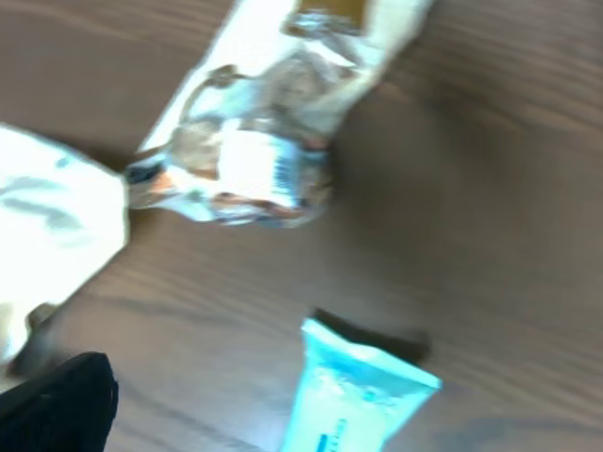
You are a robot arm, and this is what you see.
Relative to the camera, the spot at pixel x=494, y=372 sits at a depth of 30 cm.
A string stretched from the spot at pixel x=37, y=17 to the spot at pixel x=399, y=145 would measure 30 cm.
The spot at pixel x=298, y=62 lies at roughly 31 cm from the camera.
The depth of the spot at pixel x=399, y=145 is 33 cm.
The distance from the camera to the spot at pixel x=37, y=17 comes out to 39 cm.
